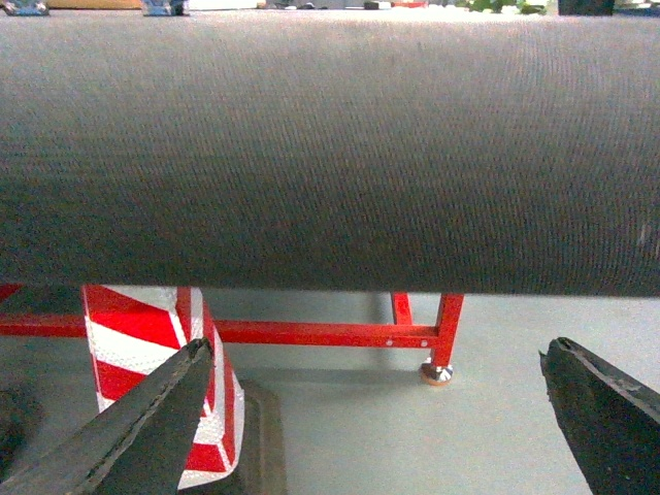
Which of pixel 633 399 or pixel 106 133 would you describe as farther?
pixel 106 133

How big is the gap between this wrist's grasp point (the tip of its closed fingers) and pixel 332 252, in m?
0.035

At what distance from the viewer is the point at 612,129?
0.113 meters

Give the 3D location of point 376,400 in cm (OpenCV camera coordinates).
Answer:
(10.3, 38.3, 110.0)

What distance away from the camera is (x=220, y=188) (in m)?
0.117

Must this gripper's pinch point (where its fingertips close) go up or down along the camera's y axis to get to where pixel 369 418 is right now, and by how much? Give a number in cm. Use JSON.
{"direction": "down", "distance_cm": 38.6}

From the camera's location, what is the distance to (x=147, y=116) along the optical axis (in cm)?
11.8

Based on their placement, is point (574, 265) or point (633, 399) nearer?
point (633, 399)

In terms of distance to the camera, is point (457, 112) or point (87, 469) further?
point (457, 112)

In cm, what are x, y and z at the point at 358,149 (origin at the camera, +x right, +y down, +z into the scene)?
(0.6, -2.9, 11.3)

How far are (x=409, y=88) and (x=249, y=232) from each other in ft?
0.202

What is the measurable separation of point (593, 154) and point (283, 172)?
8.5cm

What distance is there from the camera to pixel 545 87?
0.118 m

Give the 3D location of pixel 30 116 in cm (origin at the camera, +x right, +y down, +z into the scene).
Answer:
(-8.9, -4.1, 12.0)

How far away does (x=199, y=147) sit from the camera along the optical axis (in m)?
0.116

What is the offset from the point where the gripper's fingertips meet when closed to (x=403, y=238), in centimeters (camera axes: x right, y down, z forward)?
(1.0, -2.8, 1.8)

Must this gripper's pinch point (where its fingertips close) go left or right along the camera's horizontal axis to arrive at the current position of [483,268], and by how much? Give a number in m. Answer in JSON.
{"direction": "right", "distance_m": 0.034}

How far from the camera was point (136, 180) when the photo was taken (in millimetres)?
118

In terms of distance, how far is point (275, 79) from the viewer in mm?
119

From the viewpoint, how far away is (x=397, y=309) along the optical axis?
1.173 metres

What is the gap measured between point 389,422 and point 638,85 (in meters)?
1.030

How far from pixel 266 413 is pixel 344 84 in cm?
100.7

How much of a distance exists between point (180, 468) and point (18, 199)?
9.3 centimetres

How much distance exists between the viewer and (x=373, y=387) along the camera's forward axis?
114.1 centimetres

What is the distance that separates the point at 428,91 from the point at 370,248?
0.154ft
